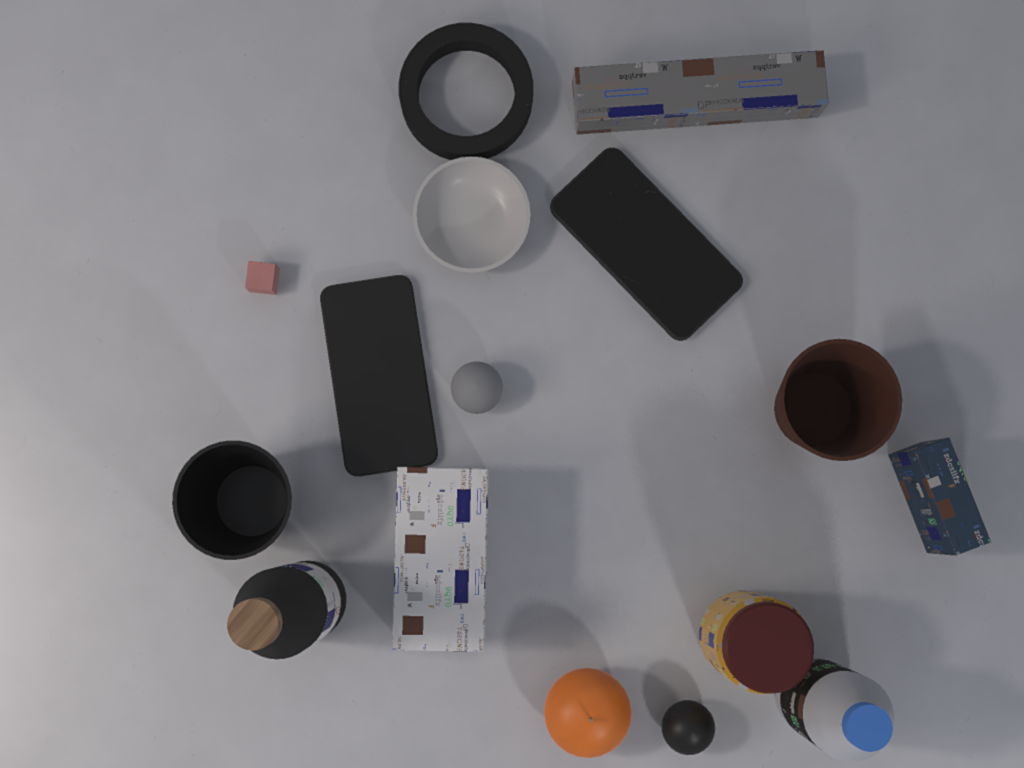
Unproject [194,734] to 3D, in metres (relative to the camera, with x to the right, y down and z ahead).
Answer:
(-0.239, 0.264, 1.019)

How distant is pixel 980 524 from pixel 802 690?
0.579ft

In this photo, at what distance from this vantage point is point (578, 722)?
0.97 metres

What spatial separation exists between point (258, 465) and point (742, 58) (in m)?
0.48

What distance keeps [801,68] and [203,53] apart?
0.47 metres

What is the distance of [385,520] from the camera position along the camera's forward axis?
1036mm

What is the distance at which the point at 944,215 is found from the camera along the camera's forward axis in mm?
1064

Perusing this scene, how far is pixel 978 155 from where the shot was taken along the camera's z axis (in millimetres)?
1069

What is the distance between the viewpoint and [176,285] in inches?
41.42

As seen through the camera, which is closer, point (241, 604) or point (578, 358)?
point (241, 604)

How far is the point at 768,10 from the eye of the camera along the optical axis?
1078 mm

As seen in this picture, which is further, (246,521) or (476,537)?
(246,521)

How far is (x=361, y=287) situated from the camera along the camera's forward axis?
41.15 inches

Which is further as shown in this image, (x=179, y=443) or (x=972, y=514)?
(x=179, y=443)

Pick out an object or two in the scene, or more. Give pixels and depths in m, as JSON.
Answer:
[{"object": "ball", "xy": [688, 727], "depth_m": 0.985}, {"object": "bottle", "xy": [839, 711], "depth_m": 0.897}]

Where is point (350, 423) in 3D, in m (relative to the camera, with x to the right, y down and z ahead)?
(-0.124, 0.030, 1.035)

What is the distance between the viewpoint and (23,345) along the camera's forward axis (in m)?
1.05

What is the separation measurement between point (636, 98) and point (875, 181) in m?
0.20
